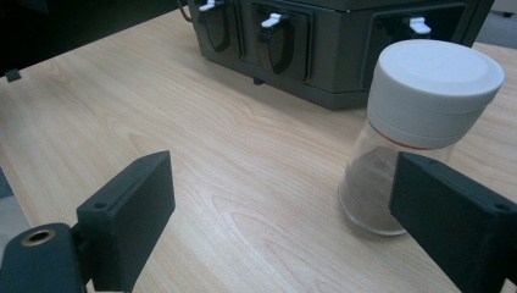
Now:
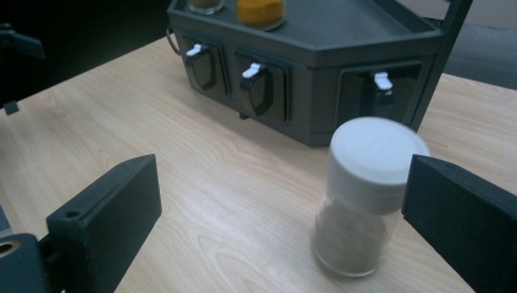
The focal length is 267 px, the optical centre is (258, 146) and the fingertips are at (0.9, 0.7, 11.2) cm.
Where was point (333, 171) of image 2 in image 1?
[379, 95]
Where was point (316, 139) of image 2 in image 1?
[338, 100]
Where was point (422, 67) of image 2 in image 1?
[464, 10]
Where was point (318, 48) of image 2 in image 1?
out of view
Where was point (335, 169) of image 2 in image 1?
[385, 87]
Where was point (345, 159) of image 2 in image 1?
[396, 77]
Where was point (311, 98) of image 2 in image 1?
[337, 49]
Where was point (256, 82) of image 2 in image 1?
[276, 34]
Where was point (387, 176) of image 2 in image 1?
[454, 87]
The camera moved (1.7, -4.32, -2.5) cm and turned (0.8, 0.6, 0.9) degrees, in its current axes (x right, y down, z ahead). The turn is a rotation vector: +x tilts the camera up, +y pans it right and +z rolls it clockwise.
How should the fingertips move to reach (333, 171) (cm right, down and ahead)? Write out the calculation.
Same point in image 1: (379, 95)
Lens distortion: small
Corrected for the turn = (379, 95) rotated by (-0.8, -0.6, -0.9) degrees = (375, 97)
Shift in y = 97 - 171 = -74 px
Pixels from centre = 97 - 146 = -49 px
Depth = (focal length * move down - pixels from centre * move ahead) / shift = (267 * (-4.32) - (-49) * (-2.5)) / (-74) = (-1153.44 - 122.5) / (-74) = -1275.94 / (-74) = 17.2 cm
Right of the camera = (x - centre x) * depth / focal length = (333 - 258) * 17.2 / 267 = 4.8 cm
Down from the camera = (y - centre y) * depth / focal length = (171 - 146) * 17.2 / 267 = 1.6 cm
From the fingertips = (right, down, depth) - fingertips = (4.8, 1.6, 17.2) - (0.9, 0.7, 11.2) = (3.9, 0.9, 6.0) cm
Would the fingertips close on that exact spot? no
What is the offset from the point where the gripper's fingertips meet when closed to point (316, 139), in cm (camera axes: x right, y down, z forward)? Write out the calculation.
Same point in image 1: (338, 100)
Lens distortion: small
Corrected for the turn = (338, 100) rotated by (-0.8, -0.6, -0.9) degrees = (334, 103)
Shift in y = 103 - 139 = -36 px
Pixels from centre = 103 - 146 = -43 px
Depth = (focal length * move down - pixels from centre * move ahead) / shift = (267 * (-4.32) - (-43) * (-2.5)) / (-36) = (-1153.44 - 107.5) / (-36) = -1260.94 / (-36) = 35.0 cm
Right of the camera = (x - centre x) * depth / focal length = (316 - 258) * 35.0 / 267 = 7.6 cm
Down from the camera = (y - centre y) * depth / focal length = (139 - 146) * 35.0 / 267 = -0.9 cm
From the fingertips = (right, down, depth) - fingertips = (7.6, -0.9, 35.0) - (0.9, 0.7, 11.2) = (6.7, -1.6, 23.8) cm
Would the fingertips close on that exact spot? no
